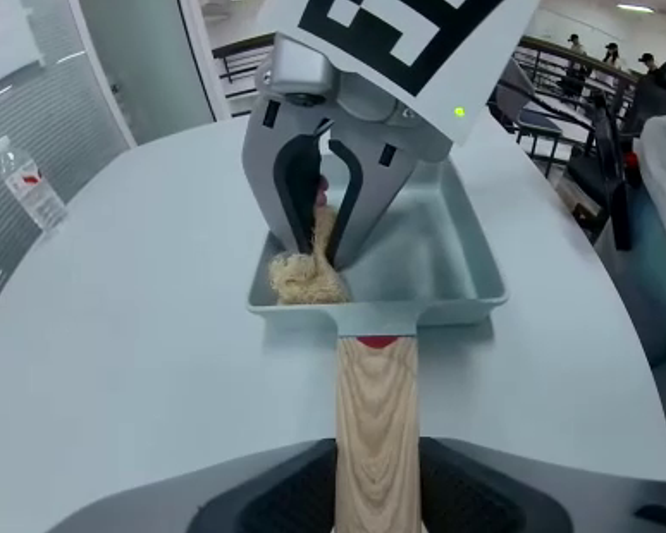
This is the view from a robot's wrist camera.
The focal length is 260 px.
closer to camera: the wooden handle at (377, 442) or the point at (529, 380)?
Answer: wooden handle at (377, 442)
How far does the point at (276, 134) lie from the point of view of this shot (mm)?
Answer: 140
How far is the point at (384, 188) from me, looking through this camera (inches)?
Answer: 6
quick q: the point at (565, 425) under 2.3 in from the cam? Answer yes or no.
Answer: no
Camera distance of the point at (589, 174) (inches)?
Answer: 38
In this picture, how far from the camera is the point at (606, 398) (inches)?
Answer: 4
